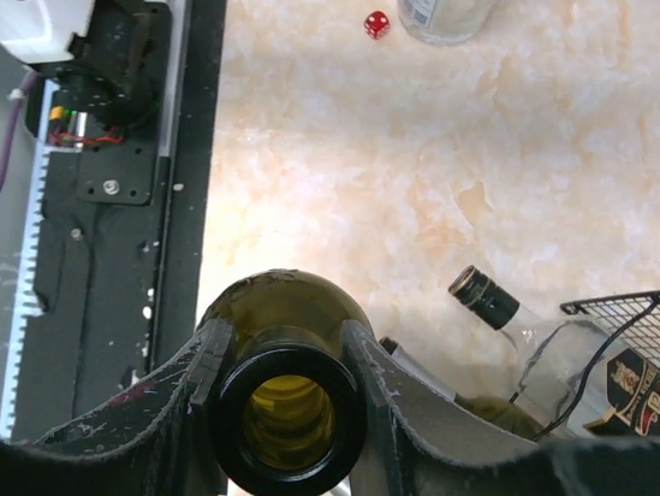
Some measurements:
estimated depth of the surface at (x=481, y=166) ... 48 cm
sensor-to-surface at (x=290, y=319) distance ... 14 cm
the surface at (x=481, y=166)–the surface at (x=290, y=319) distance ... 38 cm
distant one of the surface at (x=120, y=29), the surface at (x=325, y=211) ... the surface at (x=325, y=211)
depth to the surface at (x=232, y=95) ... 49 cm
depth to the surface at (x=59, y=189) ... 47 cm
